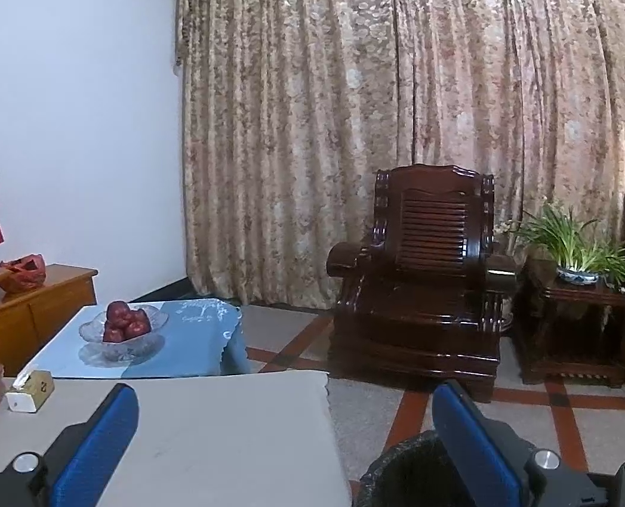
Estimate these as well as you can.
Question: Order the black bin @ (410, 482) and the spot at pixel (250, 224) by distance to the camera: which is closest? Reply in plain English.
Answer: The black bin @ (410, 482) is closest.

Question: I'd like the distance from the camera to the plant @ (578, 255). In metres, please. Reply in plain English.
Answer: Around 1.45 m.

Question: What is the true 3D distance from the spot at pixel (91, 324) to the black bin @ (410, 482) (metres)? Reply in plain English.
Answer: That's roughly 0.92 m.

